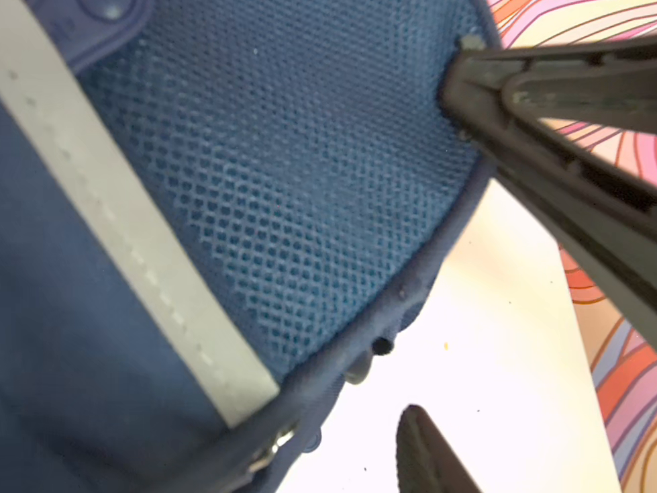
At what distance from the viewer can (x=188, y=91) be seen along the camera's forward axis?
0.230ft

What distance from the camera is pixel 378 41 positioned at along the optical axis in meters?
0.11

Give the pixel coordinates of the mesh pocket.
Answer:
[277, 104]

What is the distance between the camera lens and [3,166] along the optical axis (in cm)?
5.3

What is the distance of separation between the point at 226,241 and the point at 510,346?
16.21 inches

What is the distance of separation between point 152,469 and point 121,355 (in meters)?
0.02

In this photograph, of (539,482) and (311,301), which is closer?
(311,301)

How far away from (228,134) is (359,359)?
53 mm

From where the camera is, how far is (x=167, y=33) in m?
0.07

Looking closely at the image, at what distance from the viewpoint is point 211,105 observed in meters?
0.07

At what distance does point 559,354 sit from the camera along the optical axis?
52.8 centimetres

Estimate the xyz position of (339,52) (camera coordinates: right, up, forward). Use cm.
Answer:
(0.2, 4.1, 9.8)

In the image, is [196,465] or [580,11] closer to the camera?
[196,465]

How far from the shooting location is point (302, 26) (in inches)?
3.60

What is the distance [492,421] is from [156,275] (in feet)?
1.19

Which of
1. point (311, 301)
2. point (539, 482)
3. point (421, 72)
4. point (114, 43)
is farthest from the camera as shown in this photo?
point (539, 482)

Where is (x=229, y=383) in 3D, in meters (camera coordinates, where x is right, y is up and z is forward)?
(-0.017, -0.021, 0.076)

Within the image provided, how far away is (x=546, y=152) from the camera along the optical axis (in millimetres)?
117
